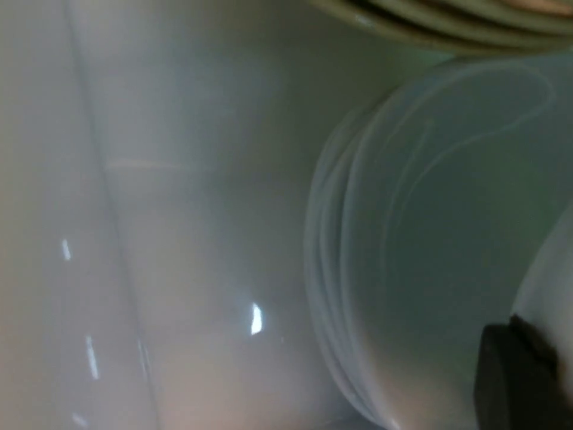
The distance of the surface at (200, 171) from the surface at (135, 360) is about 7.4 cm.
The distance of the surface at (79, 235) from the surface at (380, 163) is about 10.9 cm.
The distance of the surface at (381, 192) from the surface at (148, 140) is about 8.7 cm.
